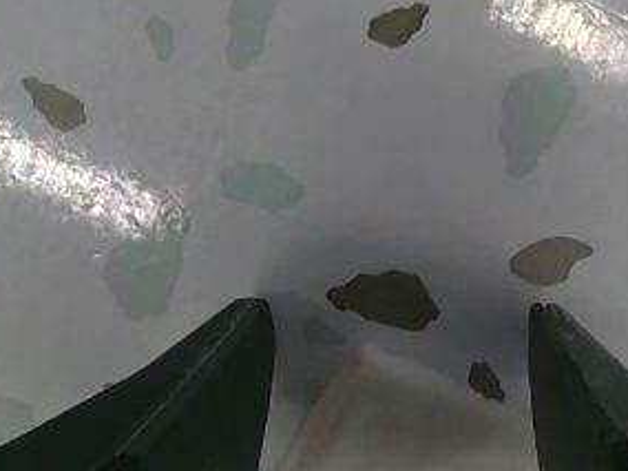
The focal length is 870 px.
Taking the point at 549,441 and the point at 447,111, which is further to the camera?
the point at 447,111

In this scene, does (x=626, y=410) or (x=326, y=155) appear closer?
(x=626, y=410)

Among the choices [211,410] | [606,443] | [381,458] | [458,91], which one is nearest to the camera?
[606,443]

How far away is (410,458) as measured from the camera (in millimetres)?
161

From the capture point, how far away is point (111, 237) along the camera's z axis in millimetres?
154

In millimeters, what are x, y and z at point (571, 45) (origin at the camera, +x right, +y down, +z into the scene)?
(42, -31, 136)

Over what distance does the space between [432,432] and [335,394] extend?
0.019 meters

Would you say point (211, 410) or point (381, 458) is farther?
point (381, 458)

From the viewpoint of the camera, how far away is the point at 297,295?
0.154 meters

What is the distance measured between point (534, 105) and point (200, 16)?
0.185 feet

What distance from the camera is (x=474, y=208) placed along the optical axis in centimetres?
14.6

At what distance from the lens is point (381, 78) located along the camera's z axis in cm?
14.1

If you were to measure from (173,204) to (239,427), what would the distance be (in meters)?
0.045

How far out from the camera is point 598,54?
0.446ft

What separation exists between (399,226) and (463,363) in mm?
28

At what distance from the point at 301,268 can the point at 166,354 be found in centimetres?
3.9

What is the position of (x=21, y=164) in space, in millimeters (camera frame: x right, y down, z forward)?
(-48, -12, 152)

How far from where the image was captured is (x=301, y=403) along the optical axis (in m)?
0.160

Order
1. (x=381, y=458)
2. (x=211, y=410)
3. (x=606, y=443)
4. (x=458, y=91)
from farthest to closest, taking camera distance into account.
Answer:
(x=381, y=458) > (x=458, y=91) > (x=211, y=410) > (x=606, y=443)

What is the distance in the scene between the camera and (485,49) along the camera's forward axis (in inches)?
5.43

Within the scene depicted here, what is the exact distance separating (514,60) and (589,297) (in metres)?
0.044

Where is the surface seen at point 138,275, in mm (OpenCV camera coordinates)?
(-30, 7, 156)

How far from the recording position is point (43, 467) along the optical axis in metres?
0.085
